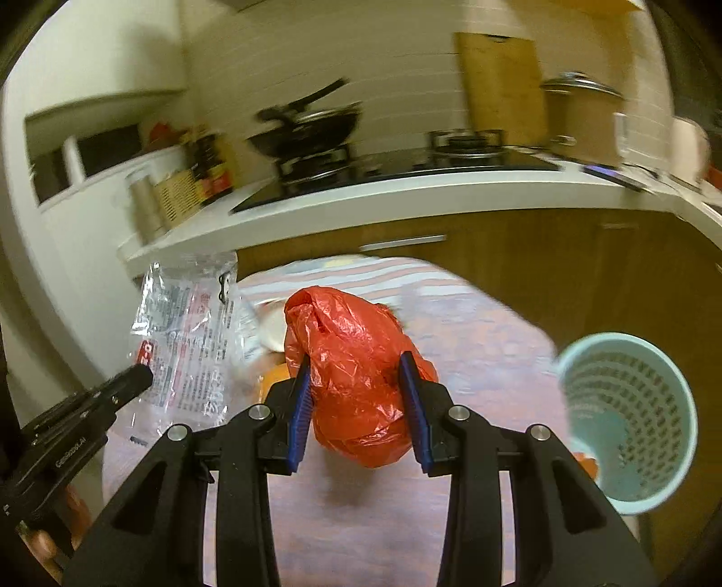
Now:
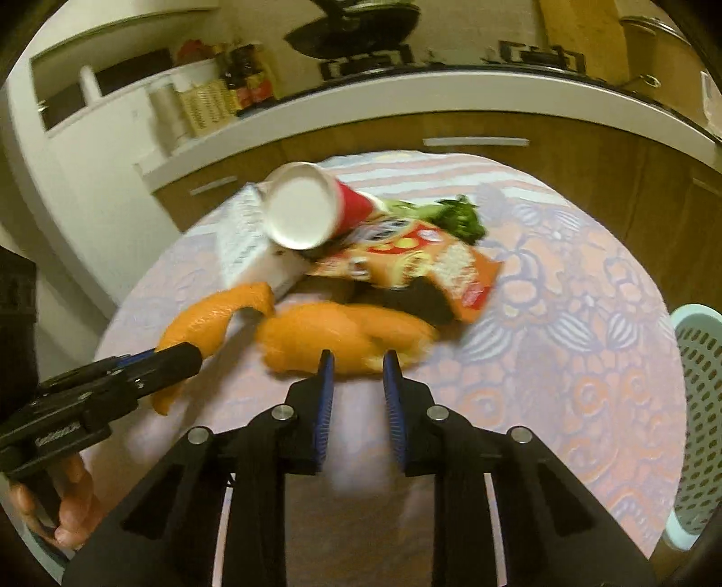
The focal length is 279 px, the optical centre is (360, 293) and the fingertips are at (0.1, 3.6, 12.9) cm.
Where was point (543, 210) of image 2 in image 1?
[447, 301]
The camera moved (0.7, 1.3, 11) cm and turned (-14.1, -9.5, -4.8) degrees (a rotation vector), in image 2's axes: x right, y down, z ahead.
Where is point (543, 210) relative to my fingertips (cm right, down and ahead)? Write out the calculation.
Same point in image 1: (447, 301)
Lens distortion: too large to triangulate
Depth by eye ≈ 19.4 cm
Right of the camera ≈ 15.7 cm
Down from the camera ≈ -7.1 cm
Offset = (right, down, depth) - fingertips = (15.7, -7.1, 19.4) - (0.1, 3.6, 12.9) = (15.6, -10.7, 6.5) cm
Between the fingers? no
